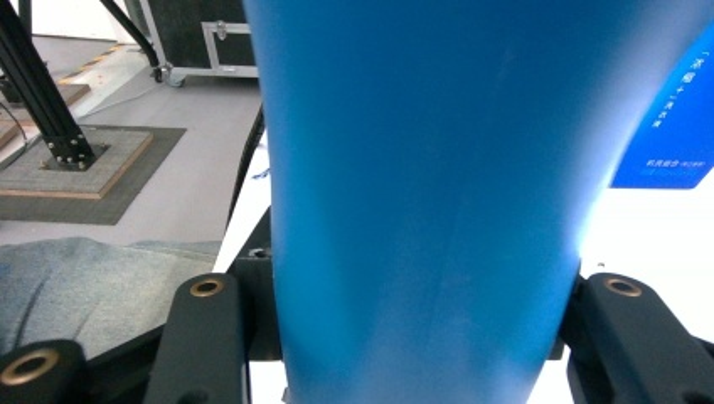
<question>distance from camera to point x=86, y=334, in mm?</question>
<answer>Maybe 307 mm.</answer>
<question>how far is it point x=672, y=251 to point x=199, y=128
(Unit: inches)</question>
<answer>approx 65.9 in</answer>
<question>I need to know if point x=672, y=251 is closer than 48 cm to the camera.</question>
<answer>yes</answer>
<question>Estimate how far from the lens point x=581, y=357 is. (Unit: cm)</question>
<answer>Around 7.1 cm.</answer>
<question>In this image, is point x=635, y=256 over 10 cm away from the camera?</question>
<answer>yes</answer>
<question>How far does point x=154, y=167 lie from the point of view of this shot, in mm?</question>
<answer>Close to 1396 mm.</answer>
